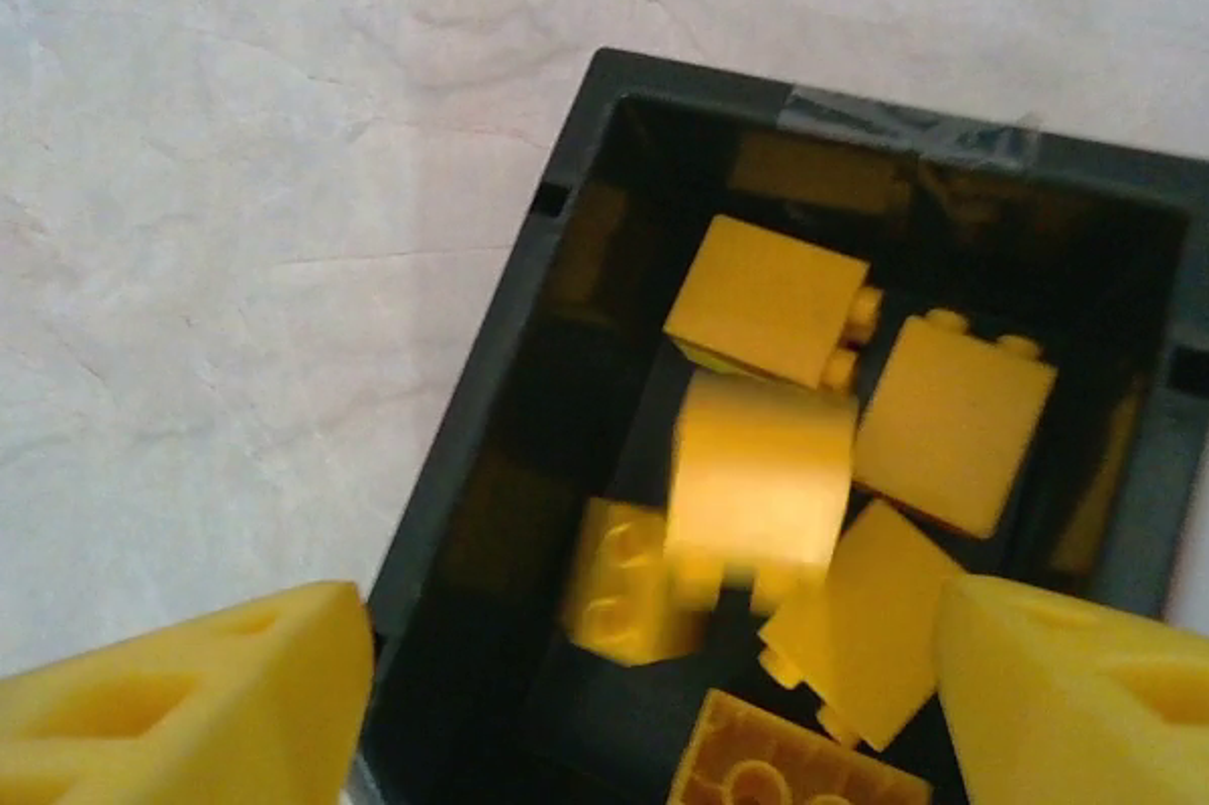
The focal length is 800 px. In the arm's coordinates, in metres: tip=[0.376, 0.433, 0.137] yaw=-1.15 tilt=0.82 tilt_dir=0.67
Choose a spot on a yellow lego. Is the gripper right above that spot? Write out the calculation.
Yellow lego: at (856, 638)
Going straight down, the gripper lands at: (767, 605)
Error right in the picture ≈ 0.021 m
Error up in the picture ≈ -0.006 m
Picture right, in the arm's axes = (cos(yaw), sin(yaw)) = (cos(-1.15), sin(-1.15)) = (0.408, -0.913)
Picture up, in the arm's axes = (-sin(yaw), cos(yaw)) = (0.913, 0.408)
Move = error right · picture right + error up · picture up = 0.021 · (0.408, -0.913) + (-0.006) · (0.913, 0.408) = (0.003, -0.022) m
Target = tip + move = (0.376, 0.433) + (0.003, -0.022) = (0.379, 0.411) m
Length of the move = √(0.003² + (-0.022)²) = 0.022 m
Lined up (within 0.02 m)? 0.022 ≥ 0.02, so no
